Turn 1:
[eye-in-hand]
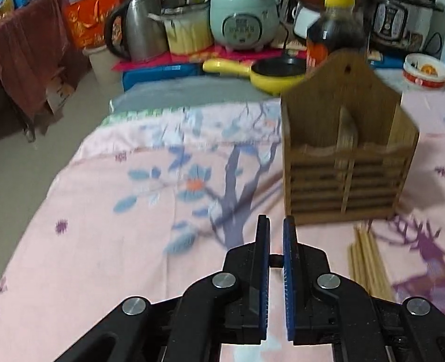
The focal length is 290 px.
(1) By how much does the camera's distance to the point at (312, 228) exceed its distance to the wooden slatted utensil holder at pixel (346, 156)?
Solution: 7.1 centimeters.
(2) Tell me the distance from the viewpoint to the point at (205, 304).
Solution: 7.0 centimeters.
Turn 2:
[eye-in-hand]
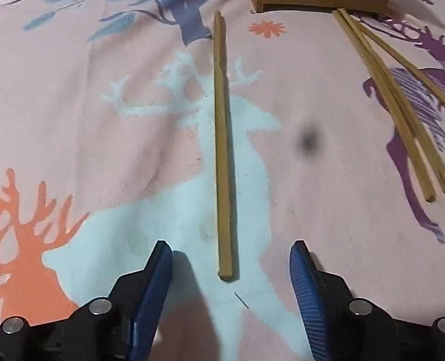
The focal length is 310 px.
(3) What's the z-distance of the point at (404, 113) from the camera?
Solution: 17.7 centimeters.
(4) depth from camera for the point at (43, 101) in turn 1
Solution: 150.8 centimeters.
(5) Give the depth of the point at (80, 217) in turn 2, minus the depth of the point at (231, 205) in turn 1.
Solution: -24.7 centimeters.
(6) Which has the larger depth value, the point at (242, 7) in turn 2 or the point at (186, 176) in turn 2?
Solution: The point at (242, 7) in turn 2.
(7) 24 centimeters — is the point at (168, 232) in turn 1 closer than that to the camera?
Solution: No.
